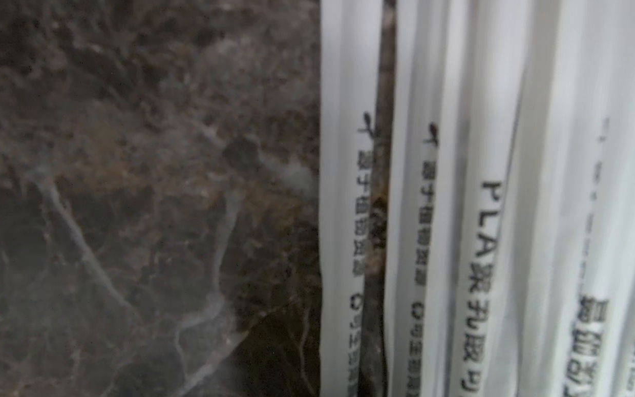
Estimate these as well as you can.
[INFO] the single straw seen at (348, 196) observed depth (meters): 0.08
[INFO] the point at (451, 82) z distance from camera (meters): 0.07
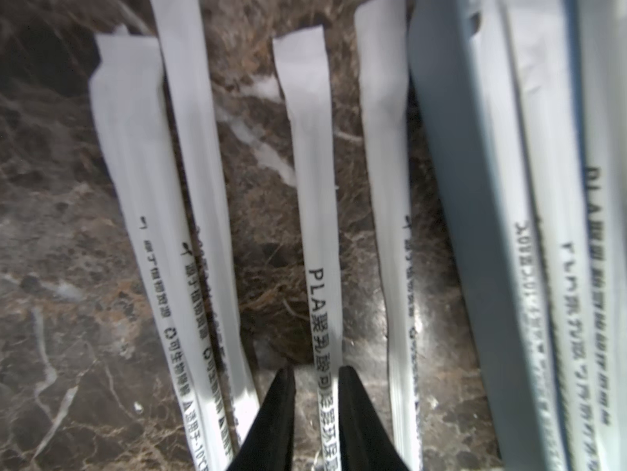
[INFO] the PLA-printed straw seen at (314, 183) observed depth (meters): 0.08
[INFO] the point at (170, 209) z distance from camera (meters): 0.08
